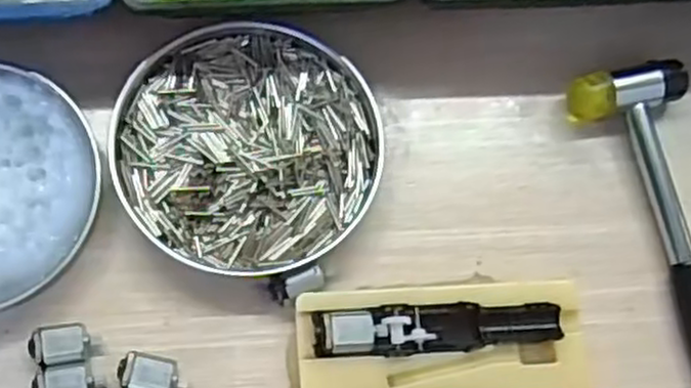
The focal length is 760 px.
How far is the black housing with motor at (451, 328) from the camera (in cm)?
37.0
